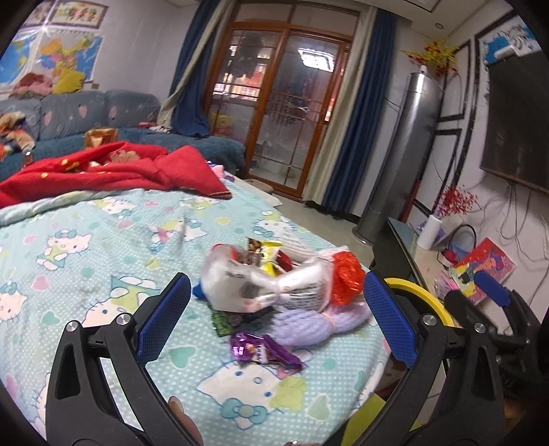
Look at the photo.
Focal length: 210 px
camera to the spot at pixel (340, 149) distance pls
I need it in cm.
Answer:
Approximately 195.9 centimeters.
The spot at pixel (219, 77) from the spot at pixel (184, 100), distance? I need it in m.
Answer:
Close to 0.638 meters.
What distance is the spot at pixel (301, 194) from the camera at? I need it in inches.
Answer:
Approximately 97.1 inches.
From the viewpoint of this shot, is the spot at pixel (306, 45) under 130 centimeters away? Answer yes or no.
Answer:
No.
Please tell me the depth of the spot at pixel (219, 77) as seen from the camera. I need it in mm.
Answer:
2341 millimeters, roughly.
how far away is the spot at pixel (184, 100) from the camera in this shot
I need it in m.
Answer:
That's 2.123 meters.
